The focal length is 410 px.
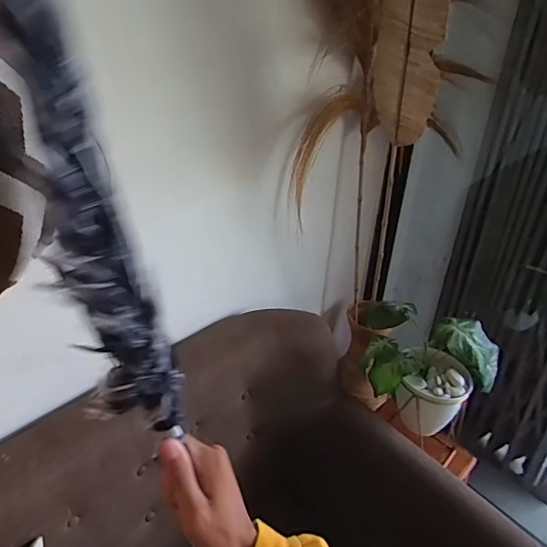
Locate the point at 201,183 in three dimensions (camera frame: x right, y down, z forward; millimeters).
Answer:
(-187, -234, 1008)

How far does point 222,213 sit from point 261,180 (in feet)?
0.449

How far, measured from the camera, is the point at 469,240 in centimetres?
145.5

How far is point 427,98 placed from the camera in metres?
0.763

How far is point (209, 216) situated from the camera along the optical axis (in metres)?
1.064

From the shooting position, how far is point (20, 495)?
748 mm

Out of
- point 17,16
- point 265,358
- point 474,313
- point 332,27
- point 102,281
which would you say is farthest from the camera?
point 474,313

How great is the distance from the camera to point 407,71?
775 mm

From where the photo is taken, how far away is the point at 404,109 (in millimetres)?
825

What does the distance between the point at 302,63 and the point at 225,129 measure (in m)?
0.228

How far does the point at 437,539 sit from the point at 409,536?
58mm

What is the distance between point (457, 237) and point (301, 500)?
936mm

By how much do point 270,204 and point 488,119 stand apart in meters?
0.803

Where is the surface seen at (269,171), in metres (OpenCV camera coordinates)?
(-0.014, -0.264, 1.023)

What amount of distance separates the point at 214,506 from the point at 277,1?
85.8cm

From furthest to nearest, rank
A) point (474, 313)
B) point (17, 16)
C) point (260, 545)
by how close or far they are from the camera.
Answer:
point (474, 313), point (260, 545), point (17, 16)

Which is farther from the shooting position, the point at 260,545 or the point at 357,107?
the point at 357,107

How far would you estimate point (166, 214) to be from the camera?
3.379ft

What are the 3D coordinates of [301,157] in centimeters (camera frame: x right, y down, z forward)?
(6.4, -29.2, 99.3)

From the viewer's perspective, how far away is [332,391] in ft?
3.539

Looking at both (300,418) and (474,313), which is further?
(474,313)

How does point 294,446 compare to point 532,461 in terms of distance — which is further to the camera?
point 532,461

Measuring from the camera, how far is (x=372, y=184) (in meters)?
1.205
